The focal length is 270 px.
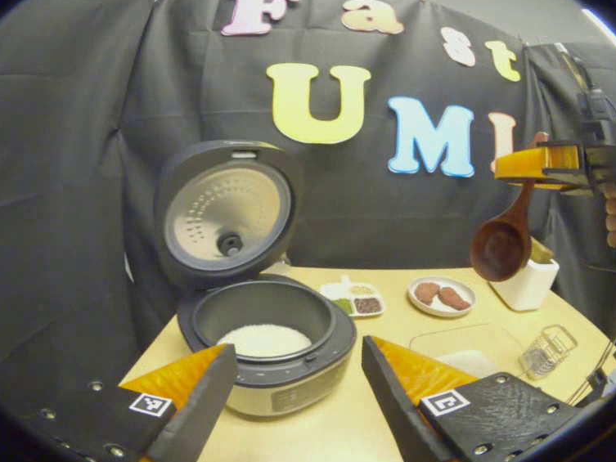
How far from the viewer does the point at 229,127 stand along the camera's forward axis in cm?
77.8

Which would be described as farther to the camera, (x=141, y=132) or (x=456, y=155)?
(x=456, y=155)

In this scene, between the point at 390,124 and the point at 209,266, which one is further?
the point at 390,124

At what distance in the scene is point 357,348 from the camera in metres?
0.51

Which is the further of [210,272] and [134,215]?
[134,215]

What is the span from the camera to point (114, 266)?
27.50 inches

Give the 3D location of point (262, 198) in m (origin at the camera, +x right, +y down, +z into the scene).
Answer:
(-0.076, -0.061, 0.424)

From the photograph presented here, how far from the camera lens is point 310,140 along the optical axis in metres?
0.81

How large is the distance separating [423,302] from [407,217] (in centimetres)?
39.6

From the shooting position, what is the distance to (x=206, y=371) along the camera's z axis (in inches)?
4.08

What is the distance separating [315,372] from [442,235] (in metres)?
0.89

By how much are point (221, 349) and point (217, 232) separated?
300 millimetres

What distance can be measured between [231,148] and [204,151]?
0.04 m

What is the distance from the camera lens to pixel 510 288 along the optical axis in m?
0.63

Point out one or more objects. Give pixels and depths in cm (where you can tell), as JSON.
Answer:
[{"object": "white chopstick holder", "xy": [523, 282]}, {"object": "wire basket", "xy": [548, 347]}, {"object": "rice cooker", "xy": [264, 359], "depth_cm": 28.0}]

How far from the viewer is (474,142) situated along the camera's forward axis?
0.85m

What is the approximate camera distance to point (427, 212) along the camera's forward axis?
3.058 ft

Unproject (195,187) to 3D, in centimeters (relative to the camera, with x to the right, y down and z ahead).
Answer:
(-15.2, -6.5, 32.5)
